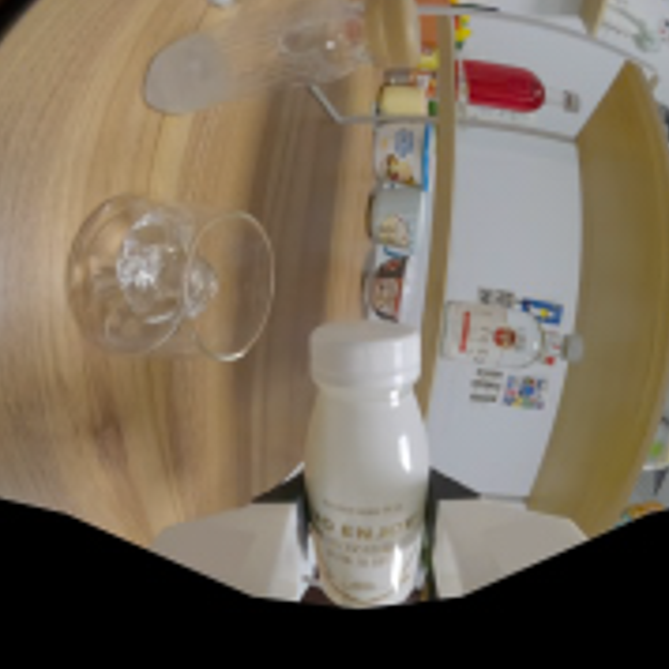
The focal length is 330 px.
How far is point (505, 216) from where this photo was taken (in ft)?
5.615

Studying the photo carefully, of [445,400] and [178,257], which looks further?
[445,400]

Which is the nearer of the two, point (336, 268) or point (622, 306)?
point (622, 306)

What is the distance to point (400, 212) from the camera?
1.779ft

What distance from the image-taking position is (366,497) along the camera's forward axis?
9.6cm

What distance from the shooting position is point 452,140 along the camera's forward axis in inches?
6.11

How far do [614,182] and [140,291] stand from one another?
1.185ft

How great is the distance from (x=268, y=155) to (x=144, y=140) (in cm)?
14.0

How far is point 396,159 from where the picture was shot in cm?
52.4

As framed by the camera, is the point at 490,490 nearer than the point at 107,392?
No

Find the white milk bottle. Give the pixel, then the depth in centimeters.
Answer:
(366, 456), 9.5 centimeters

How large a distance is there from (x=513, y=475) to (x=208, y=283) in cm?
236.0

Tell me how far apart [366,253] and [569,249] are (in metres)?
1.733

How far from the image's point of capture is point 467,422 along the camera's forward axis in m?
1.938

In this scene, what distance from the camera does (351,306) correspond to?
564 millimetres

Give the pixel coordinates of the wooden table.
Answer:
(50,155)

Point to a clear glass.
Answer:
(167, 276)

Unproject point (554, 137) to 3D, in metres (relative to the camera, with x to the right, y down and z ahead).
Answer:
(0.264, -0.237, 0.275)

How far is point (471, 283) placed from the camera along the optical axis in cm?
183.8

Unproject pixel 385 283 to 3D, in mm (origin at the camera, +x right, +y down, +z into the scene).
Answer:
(89, -90, 573)
